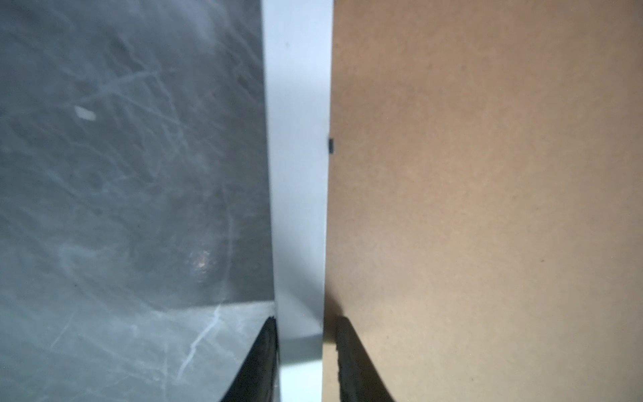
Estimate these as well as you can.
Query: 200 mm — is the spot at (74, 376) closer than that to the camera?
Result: Yes
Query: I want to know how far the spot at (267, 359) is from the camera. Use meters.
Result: Roughly 0.07 m from the viewpoint.
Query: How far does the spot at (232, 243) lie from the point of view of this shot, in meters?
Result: Somewhere near 0.10 m.
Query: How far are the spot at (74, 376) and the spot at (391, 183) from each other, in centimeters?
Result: roughly 16 cm
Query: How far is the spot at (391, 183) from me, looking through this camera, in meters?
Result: About 0.08 m.
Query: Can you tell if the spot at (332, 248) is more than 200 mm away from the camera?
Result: No
